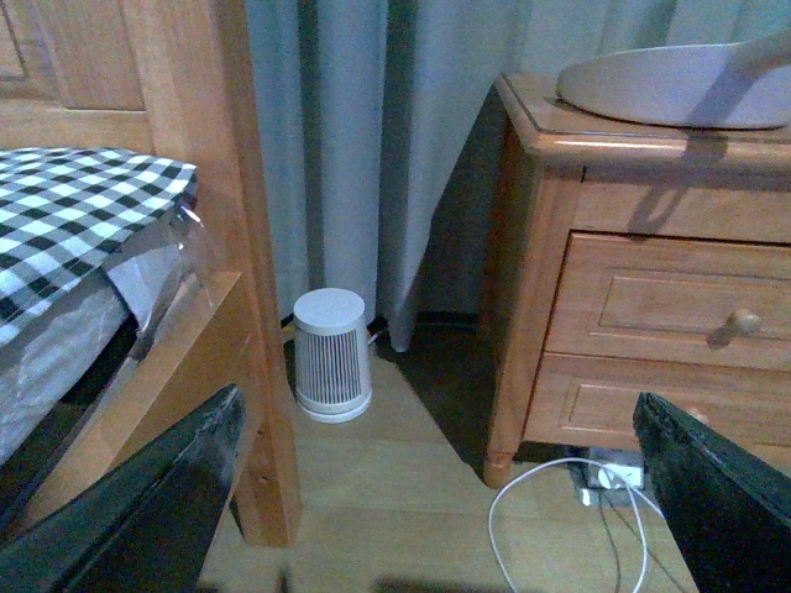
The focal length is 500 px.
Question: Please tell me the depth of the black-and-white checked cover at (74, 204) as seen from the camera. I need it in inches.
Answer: 10.2 in

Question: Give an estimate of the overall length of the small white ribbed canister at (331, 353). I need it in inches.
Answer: 8.9 in

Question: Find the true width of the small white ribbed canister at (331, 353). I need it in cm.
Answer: 12.0 cm

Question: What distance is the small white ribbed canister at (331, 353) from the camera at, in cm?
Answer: 76.7 cm

